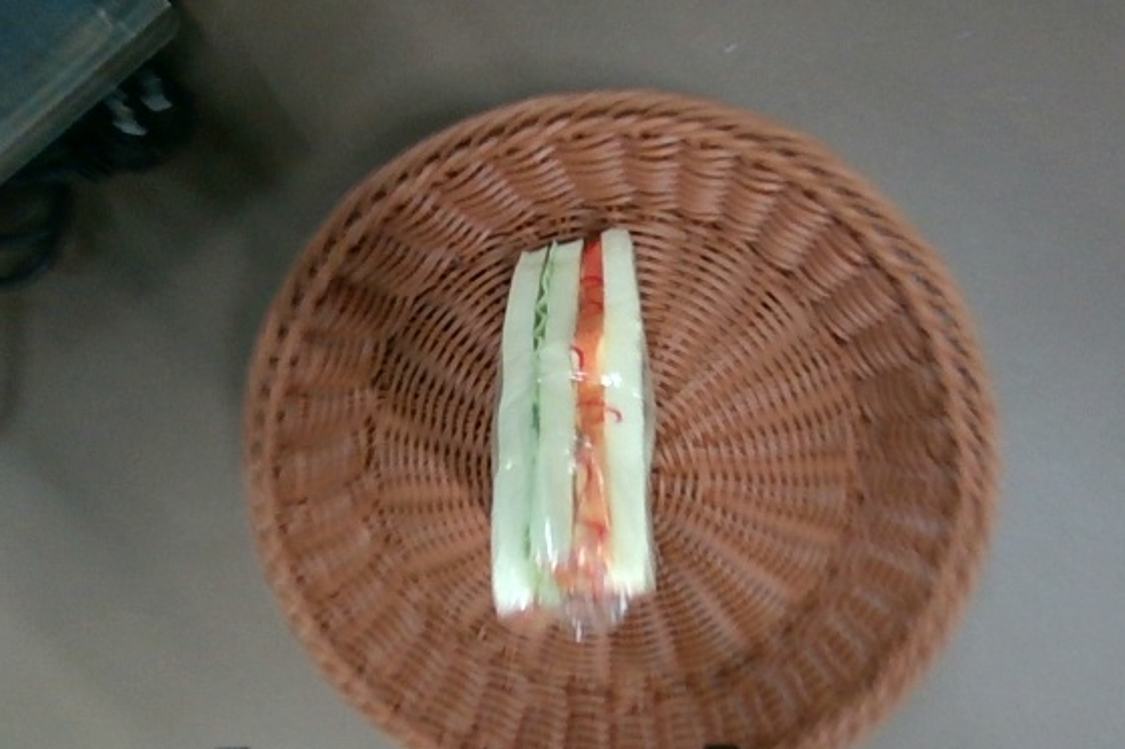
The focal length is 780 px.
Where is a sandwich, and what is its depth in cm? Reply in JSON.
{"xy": [578, 433], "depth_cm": 26.5}
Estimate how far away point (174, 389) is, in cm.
36.3
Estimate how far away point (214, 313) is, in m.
0.35
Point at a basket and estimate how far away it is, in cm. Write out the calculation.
Pixel: (822, 423)
Opposite edges: (259, 549), (978, 354)
Size in the image = sqrt((978 - 259)**2 + (549 - 354)**2) = 745 px
Physical size ~ 29.0 cm
Distance from the camera = focal length * physical size / size in the image = 780 * 29.0 / 745 = 30.4 cm
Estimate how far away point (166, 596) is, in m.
0.39
